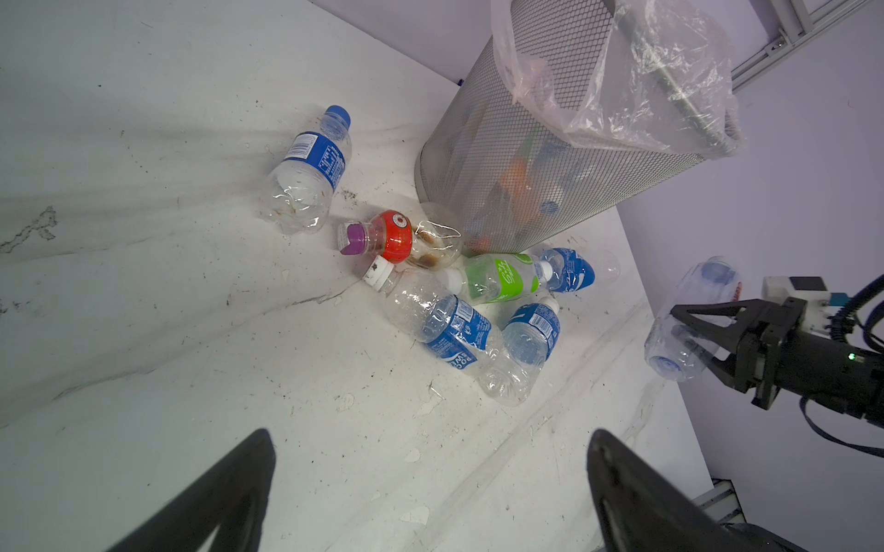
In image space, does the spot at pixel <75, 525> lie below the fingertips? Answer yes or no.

Yes.

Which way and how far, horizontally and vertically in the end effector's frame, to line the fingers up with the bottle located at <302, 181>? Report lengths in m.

Left: 0.117 metres / up: 0.029 metres.

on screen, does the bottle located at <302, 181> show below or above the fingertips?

Above.

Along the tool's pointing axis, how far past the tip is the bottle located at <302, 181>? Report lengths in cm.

Approximately 23.0 centimetres.

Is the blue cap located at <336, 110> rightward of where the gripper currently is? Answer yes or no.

No.

